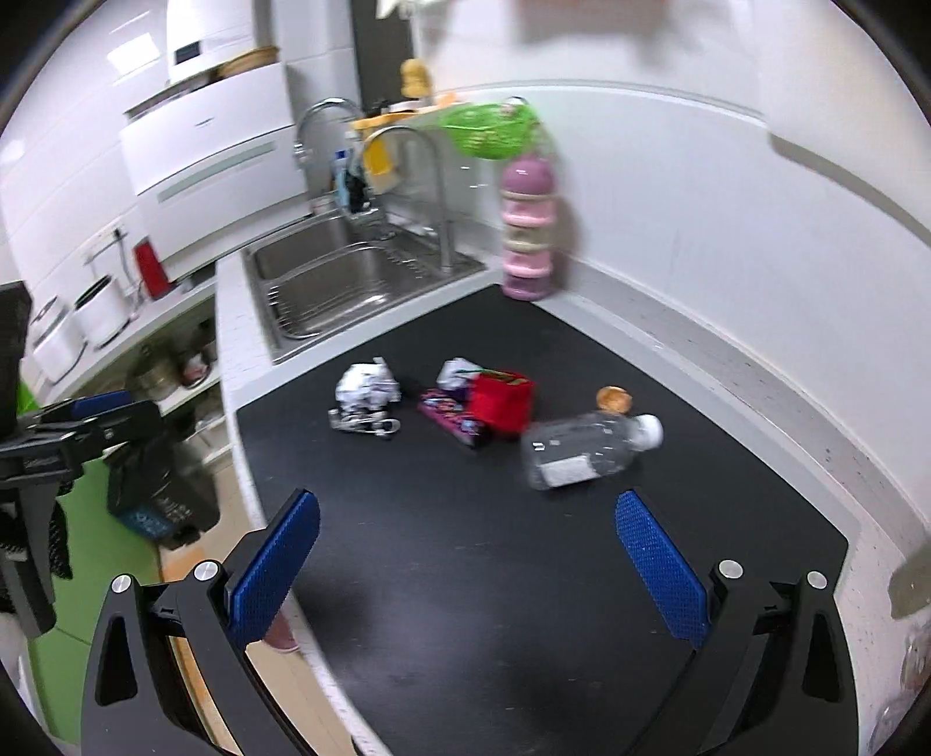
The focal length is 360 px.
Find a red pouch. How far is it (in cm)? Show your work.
Position in the image: (502, 397)
Edge pixels: (470, 399), (531, 406)
Size in pixels = sqrt((531 - 470)^2 + (406 - 399)^2) = 61 px
Real size ≈ 5.9 cm
Distance from the camera = focal length * real size / size in pixels = 360 * 5.9 / 61 = 34.8 cm
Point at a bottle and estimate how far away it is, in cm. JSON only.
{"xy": [596, 445], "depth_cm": 28.5}
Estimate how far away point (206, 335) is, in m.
1.156
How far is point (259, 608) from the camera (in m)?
0.065
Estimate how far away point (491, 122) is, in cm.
45.9
